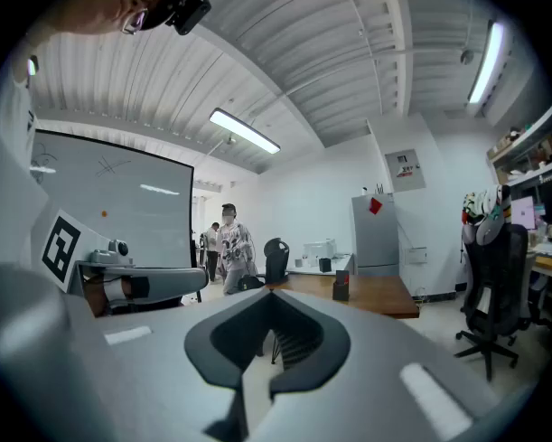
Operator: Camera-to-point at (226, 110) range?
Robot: That's 1.58 m.
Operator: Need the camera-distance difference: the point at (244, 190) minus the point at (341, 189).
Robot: I'd say 1.33 m.
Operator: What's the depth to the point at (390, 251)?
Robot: Around 1.33 m.
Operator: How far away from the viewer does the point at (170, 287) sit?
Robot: 0.11 m from the camera.
